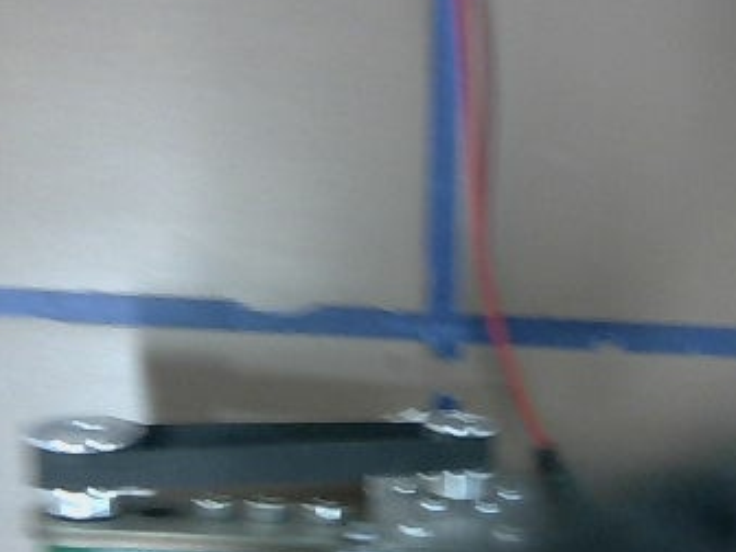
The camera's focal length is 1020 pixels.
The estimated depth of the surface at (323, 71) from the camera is 12.8 inches.
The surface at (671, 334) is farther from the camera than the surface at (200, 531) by 1.9 inches.
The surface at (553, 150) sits 12.8 inches from the camera.
